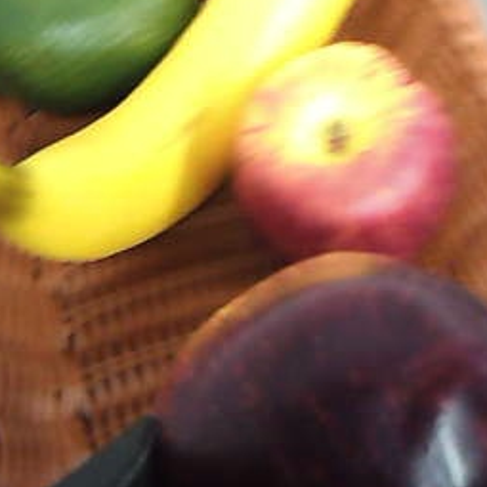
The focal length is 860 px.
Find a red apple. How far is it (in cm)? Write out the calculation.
Pixel: (348, 142)
Opposite edges: (235, 150), (453, 150)
Size in pixels = 453 - 235 = 218 px
Real size ≈ 6.5 cm
Depth = focal length * real size / size in pixels = 860 * 6.5 / 218 = 25.6 cm
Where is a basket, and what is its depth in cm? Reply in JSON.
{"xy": [29, 358], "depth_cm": 26.2}
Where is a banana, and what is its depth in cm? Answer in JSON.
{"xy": [113, 182], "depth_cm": 25.8}
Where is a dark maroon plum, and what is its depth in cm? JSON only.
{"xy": [356, 466], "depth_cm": 9.8}
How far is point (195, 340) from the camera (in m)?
0.118
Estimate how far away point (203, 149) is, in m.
0.279
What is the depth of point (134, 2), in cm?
29.4
